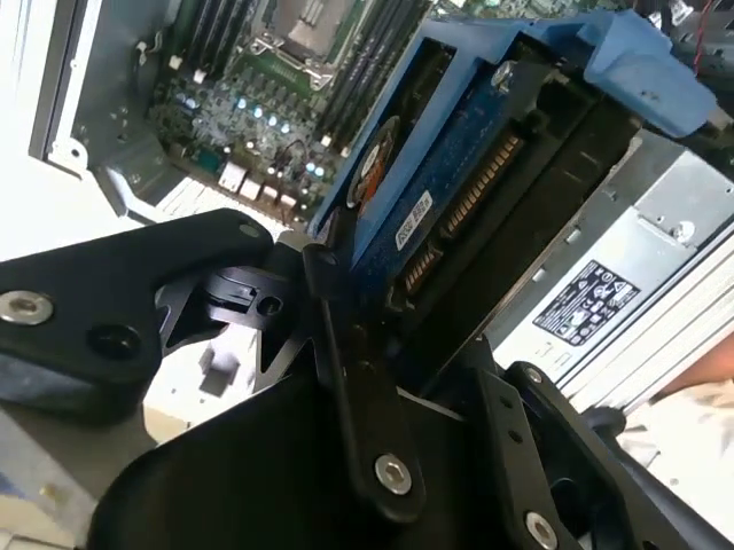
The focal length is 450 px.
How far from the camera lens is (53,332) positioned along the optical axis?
0.061m

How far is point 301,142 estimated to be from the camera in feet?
1.337

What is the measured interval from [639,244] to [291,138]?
29.4 cm

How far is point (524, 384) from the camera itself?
11.1cm

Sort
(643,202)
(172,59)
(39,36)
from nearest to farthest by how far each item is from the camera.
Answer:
(39,36) → (643,202) → (172,59)

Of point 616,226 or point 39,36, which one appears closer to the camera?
point 39,36

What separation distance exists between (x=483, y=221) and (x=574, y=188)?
0.017m

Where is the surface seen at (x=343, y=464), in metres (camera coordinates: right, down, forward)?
(-0.003, 0.026, 0.064)

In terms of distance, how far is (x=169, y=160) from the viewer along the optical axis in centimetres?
37.8

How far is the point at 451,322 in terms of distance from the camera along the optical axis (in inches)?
3.82

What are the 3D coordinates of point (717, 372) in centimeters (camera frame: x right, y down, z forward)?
(58.2, 15.7, 74.7)

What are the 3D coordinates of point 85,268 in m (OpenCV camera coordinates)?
(-0.046, -0.002, 0.073)

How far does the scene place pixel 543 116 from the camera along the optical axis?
0.271ft

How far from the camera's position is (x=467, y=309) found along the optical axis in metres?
0.095

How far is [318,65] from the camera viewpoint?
37.8cm

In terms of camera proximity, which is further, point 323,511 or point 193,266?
point 193,266

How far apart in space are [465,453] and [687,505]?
678mm

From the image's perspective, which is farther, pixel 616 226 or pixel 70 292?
pixel 616 226

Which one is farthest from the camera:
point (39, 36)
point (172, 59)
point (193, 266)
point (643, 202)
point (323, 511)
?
point (172, 59)

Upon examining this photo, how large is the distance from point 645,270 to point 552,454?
272 mm

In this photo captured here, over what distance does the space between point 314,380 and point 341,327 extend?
12 mm

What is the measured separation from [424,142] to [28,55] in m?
0.249

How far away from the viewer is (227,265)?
94 millimetres
